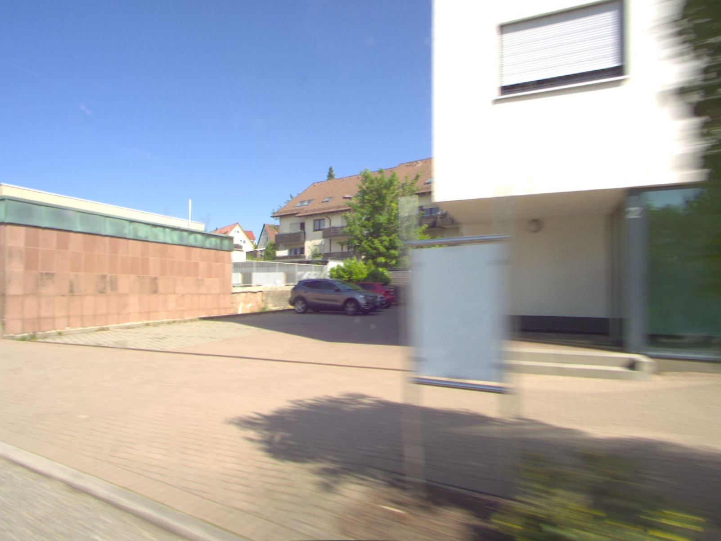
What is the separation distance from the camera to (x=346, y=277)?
2808 cm

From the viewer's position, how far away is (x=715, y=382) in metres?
6.13

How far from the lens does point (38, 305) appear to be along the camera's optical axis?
1166cm

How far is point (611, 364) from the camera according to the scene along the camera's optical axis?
21.8 ft

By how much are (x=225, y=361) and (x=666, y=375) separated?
703cm

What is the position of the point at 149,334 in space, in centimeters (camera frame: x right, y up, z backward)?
(-580, -170, -1188)

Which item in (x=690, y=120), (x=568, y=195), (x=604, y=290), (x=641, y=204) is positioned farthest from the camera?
(x=604, y=290)

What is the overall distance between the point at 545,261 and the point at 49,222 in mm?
12853

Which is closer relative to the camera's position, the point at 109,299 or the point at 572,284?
the point at 572,284

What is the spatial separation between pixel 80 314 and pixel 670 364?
14.2 metres

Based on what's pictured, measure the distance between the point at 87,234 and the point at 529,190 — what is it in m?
12.4

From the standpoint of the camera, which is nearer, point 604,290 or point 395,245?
point 604,290

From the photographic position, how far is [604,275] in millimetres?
9530

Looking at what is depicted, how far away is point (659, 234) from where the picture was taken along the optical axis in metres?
11.7

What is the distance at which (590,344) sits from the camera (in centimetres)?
797

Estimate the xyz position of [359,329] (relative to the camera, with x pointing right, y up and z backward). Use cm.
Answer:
(-4, -179, -1398)

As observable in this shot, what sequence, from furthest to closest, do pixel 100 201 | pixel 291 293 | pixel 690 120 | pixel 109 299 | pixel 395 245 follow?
pixel 100 201, pixel 395 245, pixel 291 293, pixel 109 299, pixel 690 120

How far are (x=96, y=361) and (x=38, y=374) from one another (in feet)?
3.59

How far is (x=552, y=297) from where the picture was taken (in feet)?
32.4

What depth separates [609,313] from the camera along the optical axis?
9.47 meters

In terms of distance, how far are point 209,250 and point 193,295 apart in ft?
6.42

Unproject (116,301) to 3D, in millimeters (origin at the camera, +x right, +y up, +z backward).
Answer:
(-7856, -951, -13909)

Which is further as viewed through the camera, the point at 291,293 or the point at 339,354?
the point at 291,293
